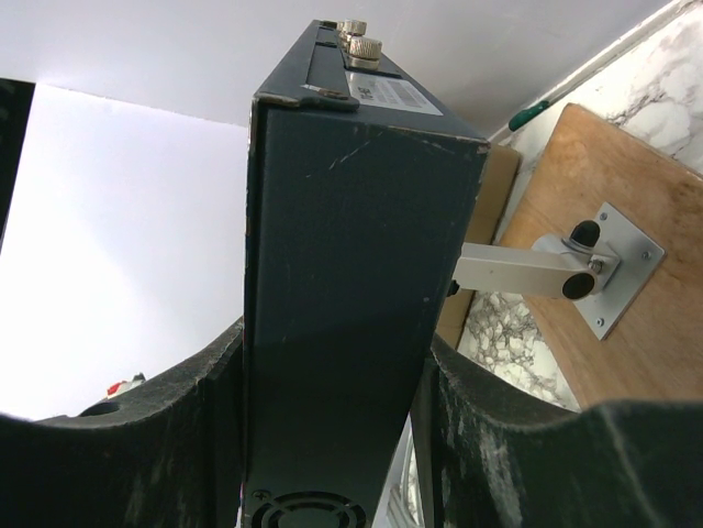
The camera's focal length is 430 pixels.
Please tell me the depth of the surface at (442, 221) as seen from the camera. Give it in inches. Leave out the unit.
3.4

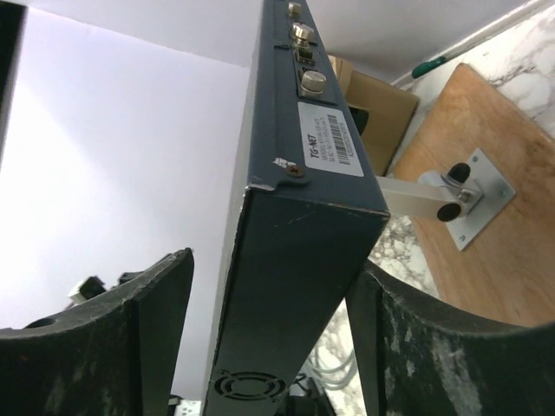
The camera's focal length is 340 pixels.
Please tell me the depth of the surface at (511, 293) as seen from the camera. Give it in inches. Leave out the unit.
13.7

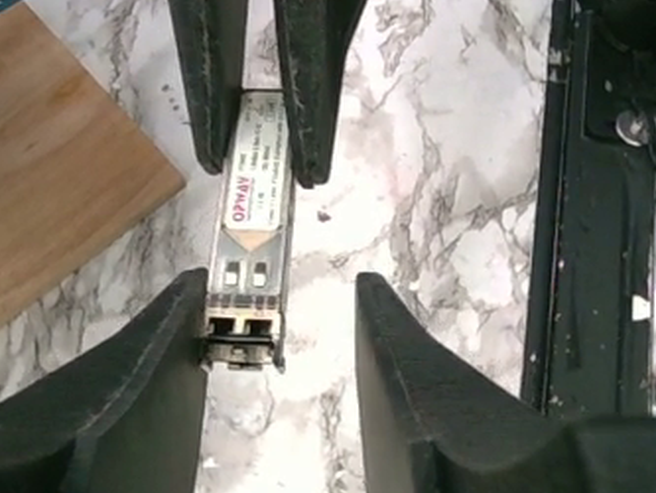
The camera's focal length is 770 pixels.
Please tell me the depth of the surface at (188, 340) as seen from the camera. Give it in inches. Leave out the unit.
5.0

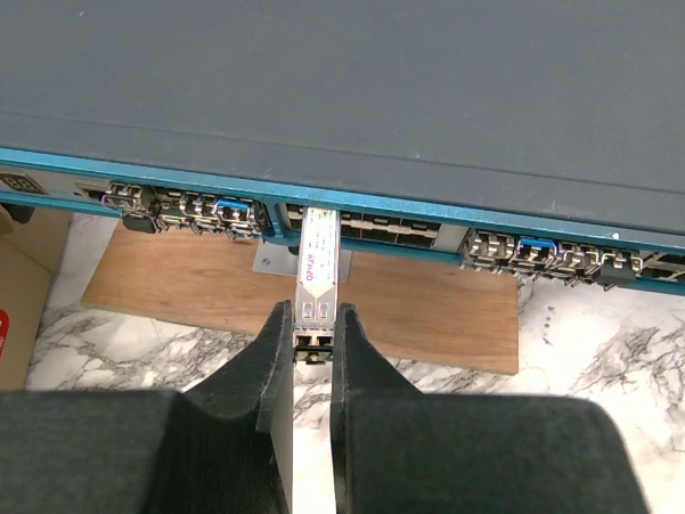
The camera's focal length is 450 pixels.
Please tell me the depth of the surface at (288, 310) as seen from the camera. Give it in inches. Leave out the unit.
5.3

